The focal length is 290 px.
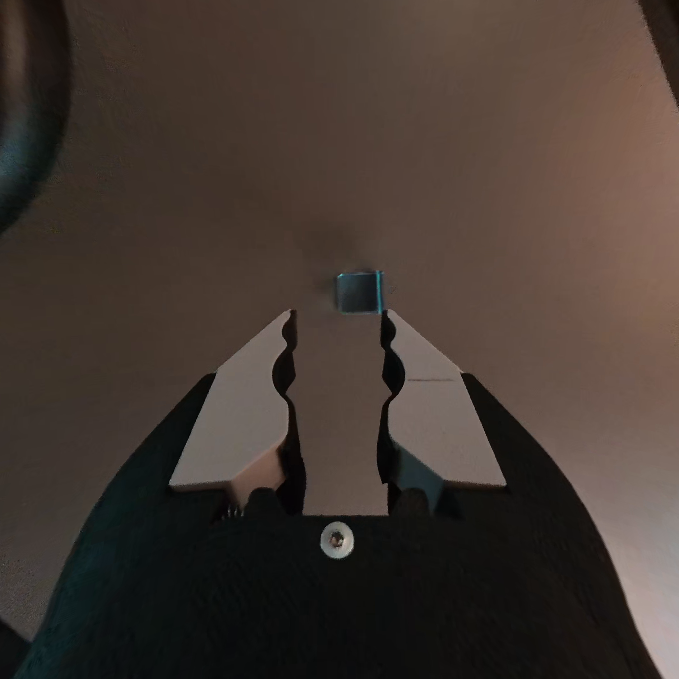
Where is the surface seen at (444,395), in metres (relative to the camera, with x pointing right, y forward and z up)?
(0.031, 0.085, -0.016)

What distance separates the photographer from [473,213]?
0.613 ft

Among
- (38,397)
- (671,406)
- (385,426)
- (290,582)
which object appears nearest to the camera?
(290,582)

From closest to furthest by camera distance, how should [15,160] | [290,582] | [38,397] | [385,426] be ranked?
1. [290,582]
2. [385,426]
3. [15,160]
4. [38,397]

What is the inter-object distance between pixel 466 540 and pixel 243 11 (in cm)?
25.4

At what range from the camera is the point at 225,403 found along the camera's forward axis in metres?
0.083

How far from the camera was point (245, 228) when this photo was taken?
0.176m

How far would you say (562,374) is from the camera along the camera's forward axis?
20.9 cm

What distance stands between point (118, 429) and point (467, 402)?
210 millimetres

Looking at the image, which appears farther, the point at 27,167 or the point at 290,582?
the point at 27,167

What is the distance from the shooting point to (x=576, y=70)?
179 mm

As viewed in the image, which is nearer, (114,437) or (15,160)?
(15,160)

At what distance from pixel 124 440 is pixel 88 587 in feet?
0.565

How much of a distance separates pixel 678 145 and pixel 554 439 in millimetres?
215

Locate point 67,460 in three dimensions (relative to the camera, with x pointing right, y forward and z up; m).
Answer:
(-0.175, 0.186, -0.078)

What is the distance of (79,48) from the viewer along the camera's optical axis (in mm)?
156

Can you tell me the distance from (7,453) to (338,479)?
0.692 ft

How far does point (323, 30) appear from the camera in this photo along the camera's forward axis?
0.165 metres

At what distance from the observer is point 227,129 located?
168 millimetres

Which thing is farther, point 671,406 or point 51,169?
point 671,406

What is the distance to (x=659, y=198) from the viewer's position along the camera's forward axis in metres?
0.196

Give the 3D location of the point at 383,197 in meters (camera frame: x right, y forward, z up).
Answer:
(0.028, 0.181, 0.089)

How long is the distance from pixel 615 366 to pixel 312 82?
27.9cm
